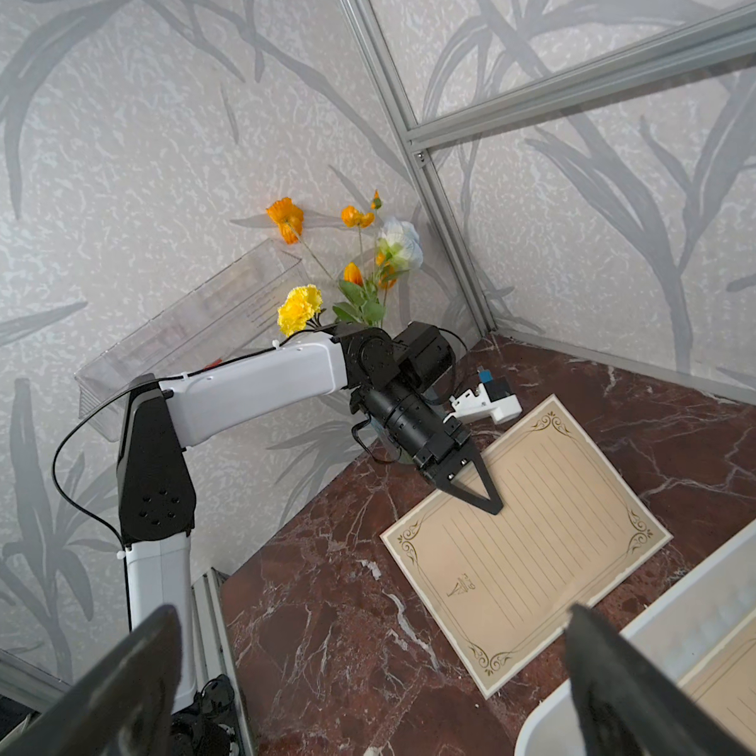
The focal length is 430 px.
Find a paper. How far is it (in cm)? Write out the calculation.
Position in the image: (499, 573)
Opposite edges: (434, 616), (612, 468)
Apparent size = √((612 - 434)² + (616 - 468)²) = 231 px
Real size ≈ 24.8 cm
Depth = focal length × real size / apparent size = 430 × 24.8 / 231 = 46.2 cm
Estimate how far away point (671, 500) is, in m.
0.486
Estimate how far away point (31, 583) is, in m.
0.672
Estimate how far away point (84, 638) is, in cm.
73.1
